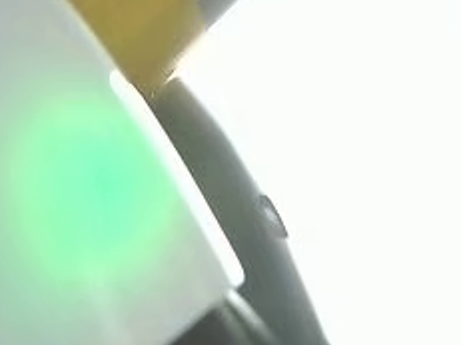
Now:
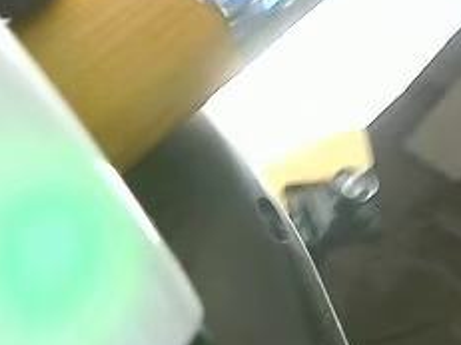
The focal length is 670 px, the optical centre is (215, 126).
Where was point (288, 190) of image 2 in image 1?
out of view
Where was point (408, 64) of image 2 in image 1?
out of view
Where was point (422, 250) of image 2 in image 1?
out of view
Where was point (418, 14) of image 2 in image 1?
out of view
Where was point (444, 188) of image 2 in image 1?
out of view
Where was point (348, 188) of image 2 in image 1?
out of view
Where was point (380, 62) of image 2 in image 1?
out of view
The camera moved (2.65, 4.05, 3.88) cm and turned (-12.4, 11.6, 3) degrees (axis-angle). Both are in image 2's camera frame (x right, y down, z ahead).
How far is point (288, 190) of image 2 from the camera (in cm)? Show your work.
In image 1: out of view, so can't triangulate
Depth ≈ 32.1 cm
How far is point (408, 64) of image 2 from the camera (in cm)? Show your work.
In image 1: out of view, so can't triangulate
Depth ≈ 71.0 cm
